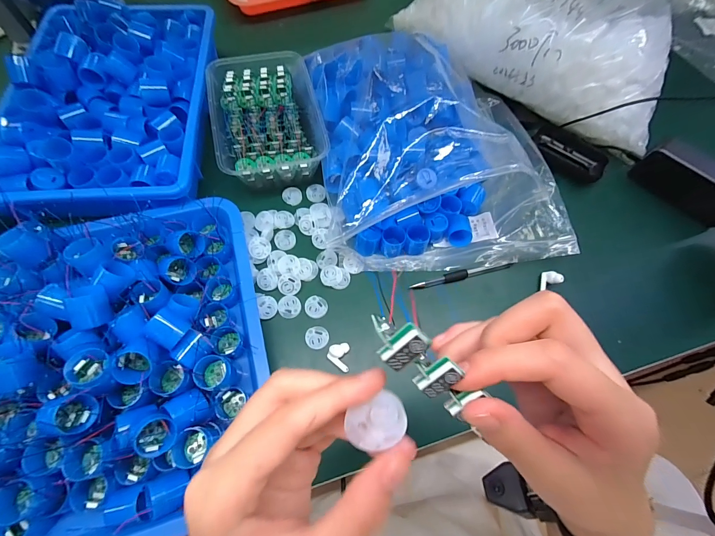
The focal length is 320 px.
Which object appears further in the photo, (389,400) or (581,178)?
(581,178)

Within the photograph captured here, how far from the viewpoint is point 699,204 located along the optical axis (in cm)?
44.1

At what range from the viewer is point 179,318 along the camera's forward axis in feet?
0.99

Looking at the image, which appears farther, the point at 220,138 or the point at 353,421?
the point at 220,138

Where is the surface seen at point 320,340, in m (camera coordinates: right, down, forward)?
(-0.041, 0.081, 0.361)

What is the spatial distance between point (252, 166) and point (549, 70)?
0.41m

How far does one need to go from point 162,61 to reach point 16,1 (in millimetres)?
368

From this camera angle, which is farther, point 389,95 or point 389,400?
point 389,95

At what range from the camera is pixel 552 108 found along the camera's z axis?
469 mm

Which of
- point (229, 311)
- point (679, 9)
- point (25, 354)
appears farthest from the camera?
point (679, 9)

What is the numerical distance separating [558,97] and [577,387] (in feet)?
1.57

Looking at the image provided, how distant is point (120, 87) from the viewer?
44.4 centimetres

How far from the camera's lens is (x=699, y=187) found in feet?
1.41

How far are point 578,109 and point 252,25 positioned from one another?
1.917 ft

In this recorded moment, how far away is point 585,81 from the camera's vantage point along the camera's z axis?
1.410ft

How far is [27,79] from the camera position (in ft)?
1.38

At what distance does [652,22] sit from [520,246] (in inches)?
14.12

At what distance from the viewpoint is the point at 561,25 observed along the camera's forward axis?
0.41 metres

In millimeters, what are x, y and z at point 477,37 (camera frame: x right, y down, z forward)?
(172, -329, 460)

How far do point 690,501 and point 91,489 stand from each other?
144.9 centimetres

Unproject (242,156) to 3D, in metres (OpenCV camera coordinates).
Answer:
(-0.145, -0.141, 0.407)

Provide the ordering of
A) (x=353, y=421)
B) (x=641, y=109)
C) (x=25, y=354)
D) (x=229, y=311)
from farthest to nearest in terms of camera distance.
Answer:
(x=641, y=109), (x=229, y=311), (x=25, y=354), (x=353, y=421)

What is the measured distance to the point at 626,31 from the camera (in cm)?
41.0
